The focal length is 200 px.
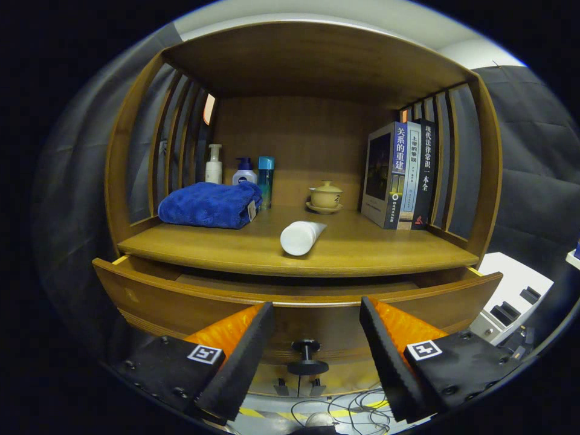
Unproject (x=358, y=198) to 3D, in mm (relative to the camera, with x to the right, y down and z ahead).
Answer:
(200, -66, 554)

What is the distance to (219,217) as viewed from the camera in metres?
0.308

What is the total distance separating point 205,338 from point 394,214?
1.264ft

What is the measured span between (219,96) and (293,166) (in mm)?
362

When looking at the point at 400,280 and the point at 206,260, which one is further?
the point at 400,280

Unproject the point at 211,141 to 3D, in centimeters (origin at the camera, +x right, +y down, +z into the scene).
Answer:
(-23.7, -25.8, 51.2)

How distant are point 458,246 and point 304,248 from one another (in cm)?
28.0

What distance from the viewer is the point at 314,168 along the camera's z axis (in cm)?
54.0

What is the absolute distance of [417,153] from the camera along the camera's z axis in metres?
0.321

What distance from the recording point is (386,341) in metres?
0.071

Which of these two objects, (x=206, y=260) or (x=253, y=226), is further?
(x=253, y=226)

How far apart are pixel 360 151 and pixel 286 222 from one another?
1.120ft

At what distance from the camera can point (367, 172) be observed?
1.590ft

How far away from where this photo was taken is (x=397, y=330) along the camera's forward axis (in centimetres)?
7.9

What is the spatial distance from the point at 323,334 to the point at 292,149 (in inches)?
20.30

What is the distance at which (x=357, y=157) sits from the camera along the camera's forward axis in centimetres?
52.8

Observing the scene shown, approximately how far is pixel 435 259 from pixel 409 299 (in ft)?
0.447

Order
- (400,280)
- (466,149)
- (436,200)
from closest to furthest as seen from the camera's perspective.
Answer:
(436,200)
(400,280)
(466,149)

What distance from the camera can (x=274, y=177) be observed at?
0.549m

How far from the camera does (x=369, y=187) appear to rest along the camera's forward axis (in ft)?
1.517

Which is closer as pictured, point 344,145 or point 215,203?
point 215,203

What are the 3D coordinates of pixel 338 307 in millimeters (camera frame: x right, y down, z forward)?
(33, 76, 128)

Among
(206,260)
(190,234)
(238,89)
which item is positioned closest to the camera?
(206,260)
